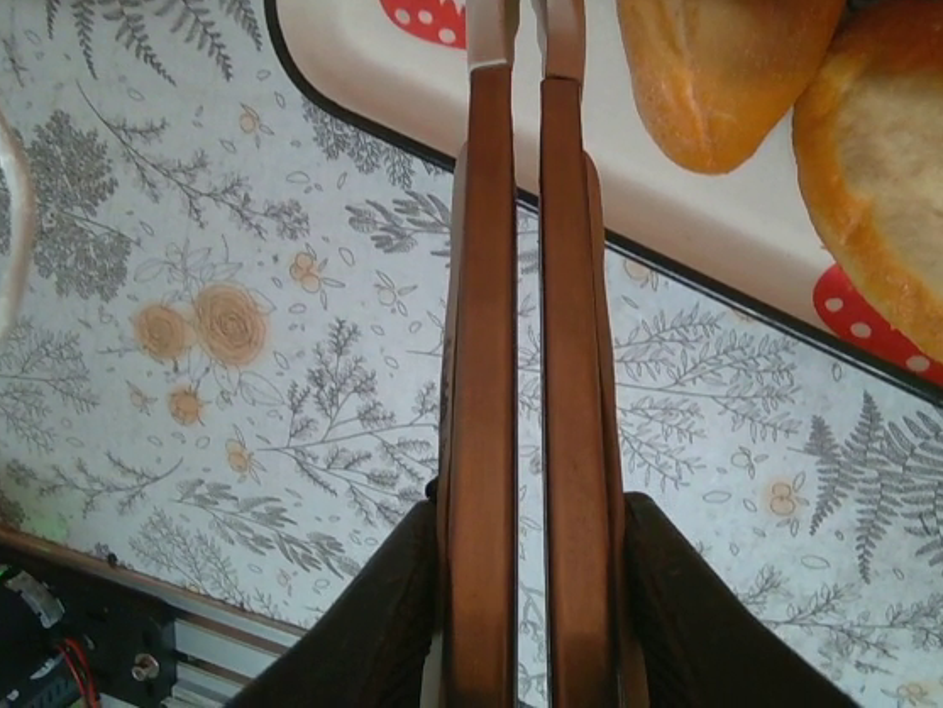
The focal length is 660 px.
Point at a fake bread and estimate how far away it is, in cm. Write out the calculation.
Pixel: (925, 122)
Endpoints: (923, 0), (923, 351)
Span in pixels = 351 − 0 = 351 px
True span ≈ 9.6 cm
Distance from the camera = focal length × true span ÷ span in pixels = 660 × 9.6 ÷ 351 = 18.1 cm
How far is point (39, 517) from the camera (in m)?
0.381
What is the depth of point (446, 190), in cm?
25.9
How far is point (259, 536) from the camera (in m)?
0.335
